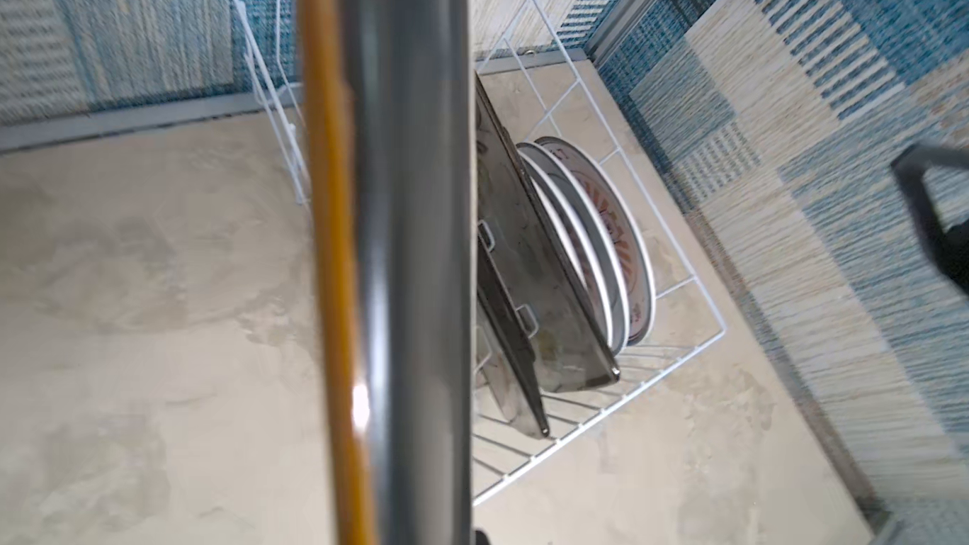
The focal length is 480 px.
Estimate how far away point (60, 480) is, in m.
0.325
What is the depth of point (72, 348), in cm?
35.4
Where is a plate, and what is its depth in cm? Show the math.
Position in the image: (632, 258)
Edge pixels: (569, 143), (651, 326)
Span in the image = sqrt((651 - 569)^2 + (326 - 143)^2) = 201 px
Real span: about 15.2 cm
Distance from the camera = focal length * real span / span in the image = 480 * 15.2 / 201 = 36.3 cm
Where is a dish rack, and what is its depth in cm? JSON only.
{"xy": [269, 22], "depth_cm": 45.4}
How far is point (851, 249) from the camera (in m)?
0.580
